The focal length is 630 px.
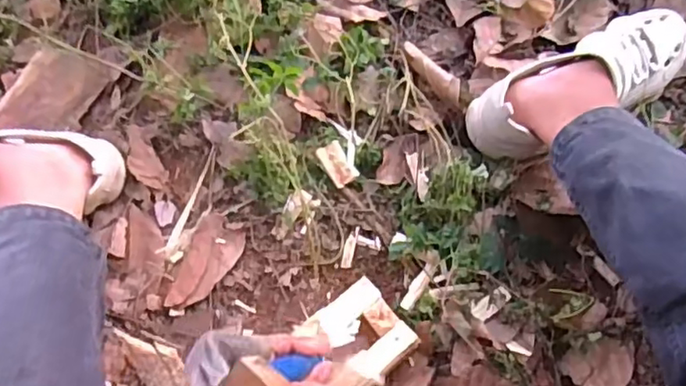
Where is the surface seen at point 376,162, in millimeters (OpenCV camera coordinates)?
(41, -36, 747)

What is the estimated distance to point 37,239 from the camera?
59.9 cm

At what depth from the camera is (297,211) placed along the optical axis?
73.6 cm

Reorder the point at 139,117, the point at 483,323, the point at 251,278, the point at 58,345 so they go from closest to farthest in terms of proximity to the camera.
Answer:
the point at 58,345, the point at 483,323, the point at 251,278, the point at 139,117

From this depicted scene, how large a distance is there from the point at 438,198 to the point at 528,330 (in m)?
0.172

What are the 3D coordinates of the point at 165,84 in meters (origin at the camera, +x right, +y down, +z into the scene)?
(-0.208, -0.128, 0.764)

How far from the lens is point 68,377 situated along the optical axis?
0.524m

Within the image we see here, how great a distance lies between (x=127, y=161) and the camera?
779mm

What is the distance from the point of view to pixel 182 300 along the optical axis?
717mm

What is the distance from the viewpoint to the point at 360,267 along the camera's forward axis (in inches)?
28.44

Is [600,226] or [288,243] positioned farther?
[288,243]

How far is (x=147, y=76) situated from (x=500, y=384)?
1.742ft

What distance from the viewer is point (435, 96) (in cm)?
77.3

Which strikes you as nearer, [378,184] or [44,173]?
[44,173]

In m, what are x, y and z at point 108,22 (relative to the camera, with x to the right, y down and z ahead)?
(-0.294, -0.216, 0.824)

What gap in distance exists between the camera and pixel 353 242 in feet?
2.390

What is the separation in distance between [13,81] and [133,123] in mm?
164

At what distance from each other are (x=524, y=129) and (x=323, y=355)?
0.328 meters

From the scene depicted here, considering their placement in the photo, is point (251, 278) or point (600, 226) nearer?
point (600, 226)

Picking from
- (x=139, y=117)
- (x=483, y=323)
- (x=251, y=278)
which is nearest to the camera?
(x=483, y=323)

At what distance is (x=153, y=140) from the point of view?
2.598 feet

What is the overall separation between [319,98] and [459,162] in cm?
21.5

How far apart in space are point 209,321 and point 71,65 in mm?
369
